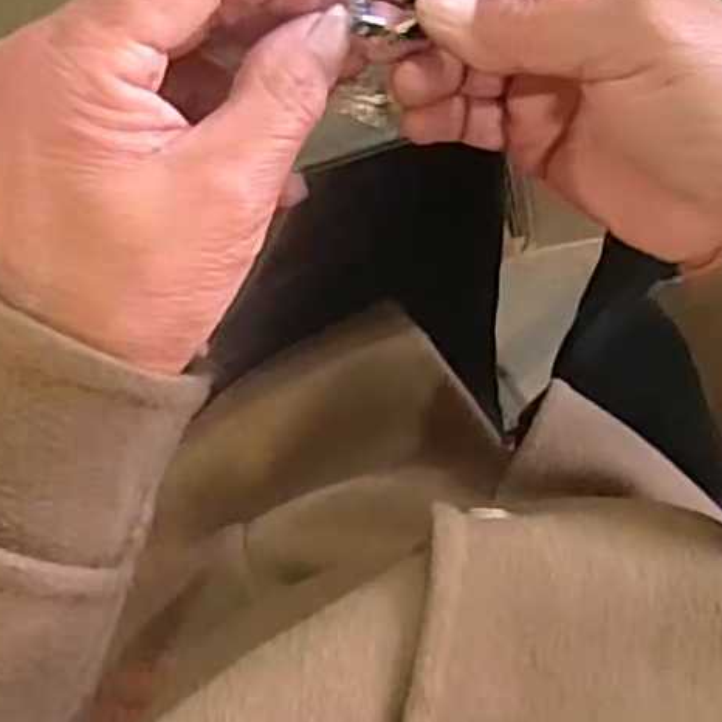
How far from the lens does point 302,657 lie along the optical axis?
8.44 inches

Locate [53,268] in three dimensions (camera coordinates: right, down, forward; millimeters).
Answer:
(-68, -21, 219)

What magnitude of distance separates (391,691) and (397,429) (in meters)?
0.202

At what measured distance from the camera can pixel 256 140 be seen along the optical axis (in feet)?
0.734

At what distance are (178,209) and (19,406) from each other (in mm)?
56

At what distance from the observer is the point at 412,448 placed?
40.9cm

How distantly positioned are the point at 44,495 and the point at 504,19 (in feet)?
0.523

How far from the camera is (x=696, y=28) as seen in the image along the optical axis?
21.9 cm

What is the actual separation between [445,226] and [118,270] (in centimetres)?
32.4

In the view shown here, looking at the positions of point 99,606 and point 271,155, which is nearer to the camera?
point 271,155

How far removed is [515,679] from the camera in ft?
0.741

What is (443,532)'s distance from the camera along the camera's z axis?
0.783 feet

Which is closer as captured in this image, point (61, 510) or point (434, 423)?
point (61, 510)

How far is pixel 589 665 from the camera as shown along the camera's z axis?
0.233 m

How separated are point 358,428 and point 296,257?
4.31 inches

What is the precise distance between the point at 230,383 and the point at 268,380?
0.026m

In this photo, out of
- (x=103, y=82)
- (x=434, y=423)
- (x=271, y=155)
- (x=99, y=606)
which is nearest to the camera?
(x=103, y=82)

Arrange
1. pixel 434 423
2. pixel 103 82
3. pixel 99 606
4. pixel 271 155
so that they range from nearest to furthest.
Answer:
pixel 103 82 < pixel 271 155 < pixel 99 606 < pixel 434 423

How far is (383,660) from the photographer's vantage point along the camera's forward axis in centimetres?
21.9

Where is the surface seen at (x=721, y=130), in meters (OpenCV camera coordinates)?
(0.090, -0.058, 0.222)

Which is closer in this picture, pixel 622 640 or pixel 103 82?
pixel 103 82

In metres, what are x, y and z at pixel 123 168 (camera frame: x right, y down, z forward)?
(-0.052, -0.043, 0.214)

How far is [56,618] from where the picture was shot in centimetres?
24.0
